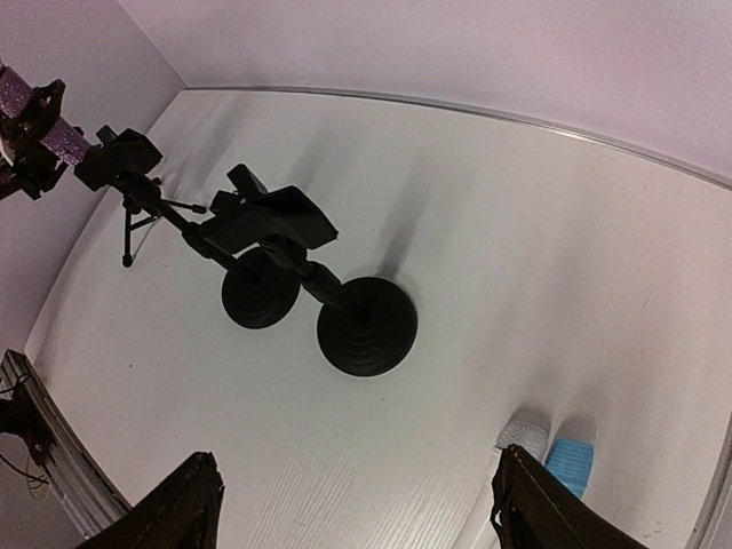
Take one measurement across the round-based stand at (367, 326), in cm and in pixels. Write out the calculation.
Physical size ≈ 10.9 cm
Opposite edges: (332, 364), (402, 290)
Apparent size = √((402 - 332)² + (364 - 290)²) = 102 px
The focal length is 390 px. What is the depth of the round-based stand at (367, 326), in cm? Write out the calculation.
Depth = focal length · physical size / apparent size = 390 · 10.9 / 102 = 41.7 cm
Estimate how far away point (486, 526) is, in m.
0.284
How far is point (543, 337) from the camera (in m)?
0.364
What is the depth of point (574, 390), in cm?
33.3
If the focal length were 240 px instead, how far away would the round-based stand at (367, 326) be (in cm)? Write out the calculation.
Depth = focal length · physical size / apparent size = 240 · 10.9 / 102 = 25.6 cm
